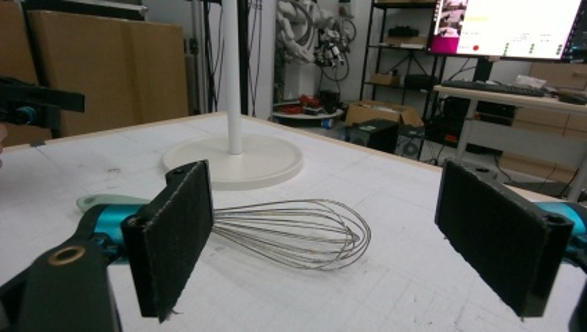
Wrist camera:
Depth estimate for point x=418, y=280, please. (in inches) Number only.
9.4

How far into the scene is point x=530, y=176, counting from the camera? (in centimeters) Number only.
210.1

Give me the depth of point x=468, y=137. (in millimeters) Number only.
1494

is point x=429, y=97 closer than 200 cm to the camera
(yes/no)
no

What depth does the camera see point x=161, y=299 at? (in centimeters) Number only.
6.9

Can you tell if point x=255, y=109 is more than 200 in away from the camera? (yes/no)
no

